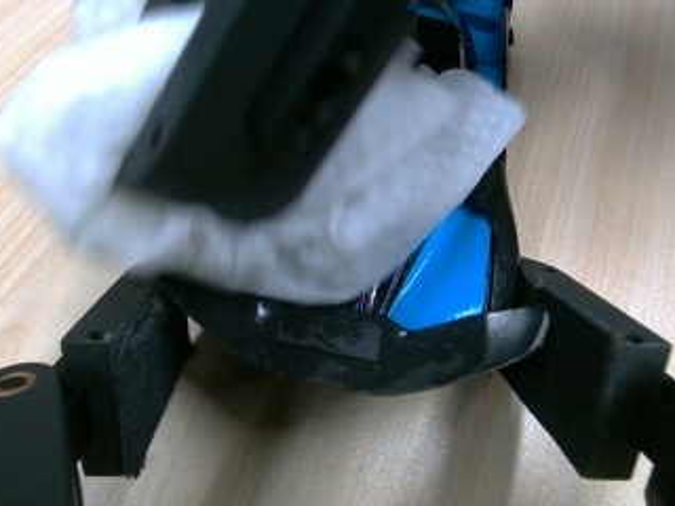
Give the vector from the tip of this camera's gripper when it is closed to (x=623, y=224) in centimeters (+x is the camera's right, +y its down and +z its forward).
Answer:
(7.5, -1.5, 1.3)

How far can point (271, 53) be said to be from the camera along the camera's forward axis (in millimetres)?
53

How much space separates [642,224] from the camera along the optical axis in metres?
0.13

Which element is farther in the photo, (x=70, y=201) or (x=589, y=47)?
(x=589, y=47)

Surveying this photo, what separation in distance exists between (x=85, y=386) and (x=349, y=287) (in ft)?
0.13

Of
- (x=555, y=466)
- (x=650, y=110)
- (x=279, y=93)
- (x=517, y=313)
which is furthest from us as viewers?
(x=650, y=110)

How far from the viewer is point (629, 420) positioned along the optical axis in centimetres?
6.7

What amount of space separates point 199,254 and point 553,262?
0.300 ft

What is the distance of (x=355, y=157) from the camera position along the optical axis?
6.2cm

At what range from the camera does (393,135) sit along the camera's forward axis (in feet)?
0.20

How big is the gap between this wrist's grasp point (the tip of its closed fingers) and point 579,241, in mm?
64

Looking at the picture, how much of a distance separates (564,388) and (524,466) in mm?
34

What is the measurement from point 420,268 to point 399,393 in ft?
0.06

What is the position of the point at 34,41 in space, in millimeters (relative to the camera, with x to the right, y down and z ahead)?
(-107, -75, 152)

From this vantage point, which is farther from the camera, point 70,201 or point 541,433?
point 541,433

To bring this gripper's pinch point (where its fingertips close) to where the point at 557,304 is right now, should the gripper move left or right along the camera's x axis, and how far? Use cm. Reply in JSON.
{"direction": "right", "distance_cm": 3.5}

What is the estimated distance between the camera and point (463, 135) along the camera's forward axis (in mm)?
64

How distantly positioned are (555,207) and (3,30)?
0.19 metres

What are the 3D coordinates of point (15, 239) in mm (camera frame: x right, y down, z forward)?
(-87, -4, 116)

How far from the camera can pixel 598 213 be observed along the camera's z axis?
0.419 feet

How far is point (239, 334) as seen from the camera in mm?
68

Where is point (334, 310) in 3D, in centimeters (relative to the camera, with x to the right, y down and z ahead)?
(-0.1, 0.9, 6.9)

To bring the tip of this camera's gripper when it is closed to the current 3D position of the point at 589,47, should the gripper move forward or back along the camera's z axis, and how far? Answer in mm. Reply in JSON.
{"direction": "forward", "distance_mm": 44}

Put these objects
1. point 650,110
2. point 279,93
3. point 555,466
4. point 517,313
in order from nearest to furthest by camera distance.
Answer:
point 279,93 → point 517,313 → point 555,466 → point 650,110

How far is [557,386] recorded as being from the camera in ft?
0.25
